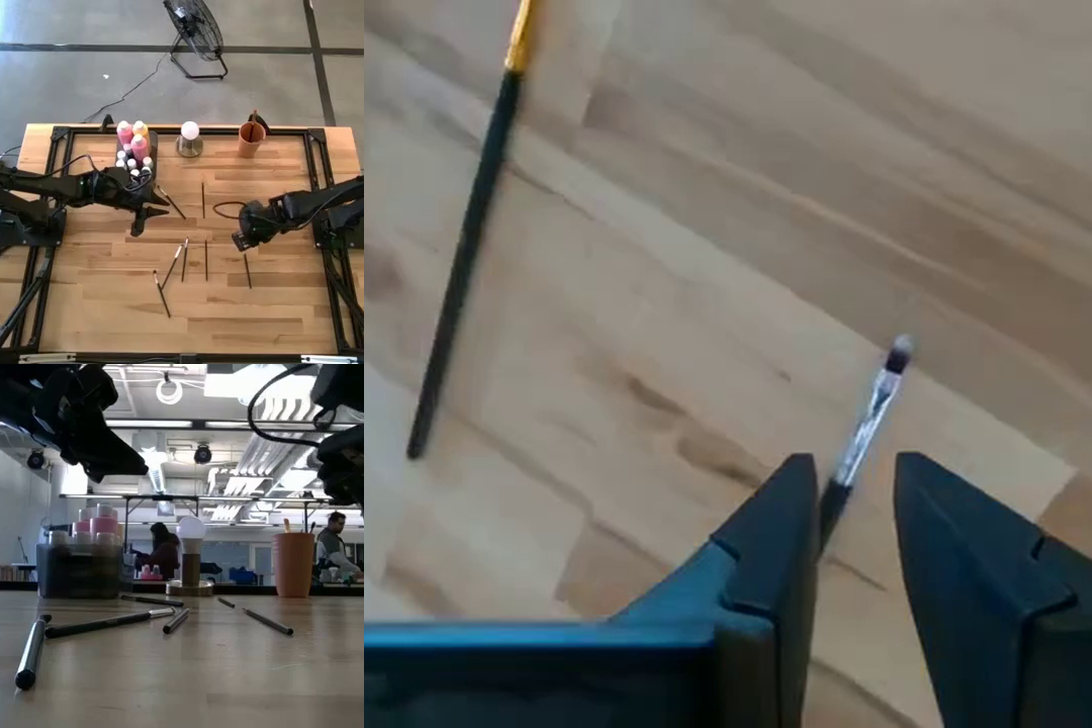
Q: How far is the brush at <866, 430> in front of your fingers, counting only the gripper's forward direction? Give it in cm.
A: 4.6 centimeters
